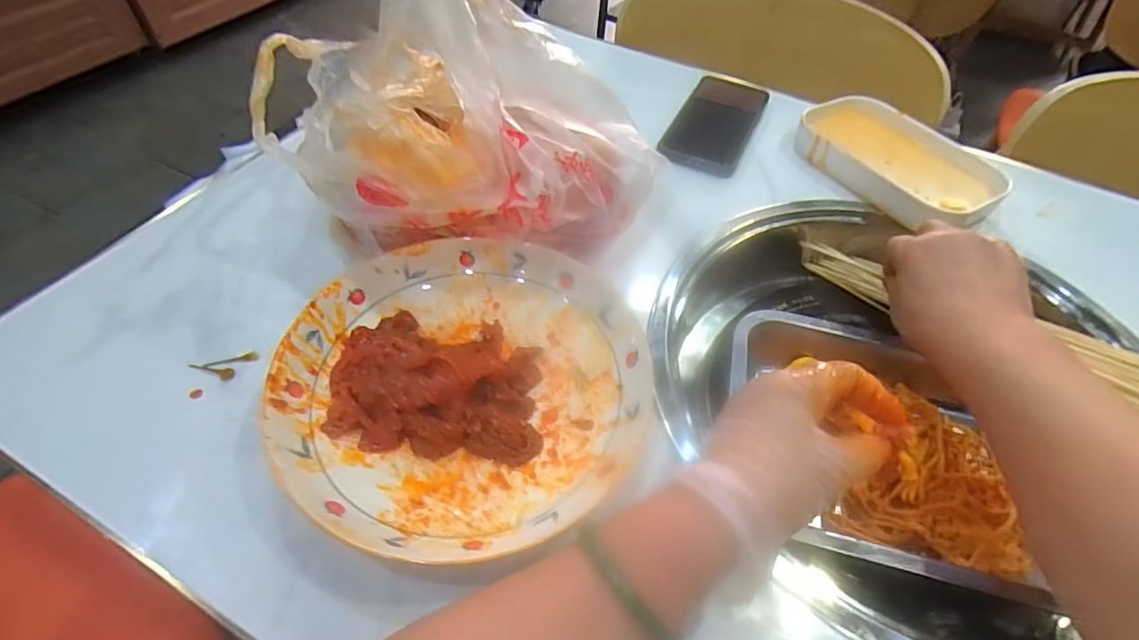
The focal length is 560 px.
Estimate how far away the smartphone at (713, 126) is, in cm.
60.0
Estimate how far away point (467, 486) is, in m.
0.339
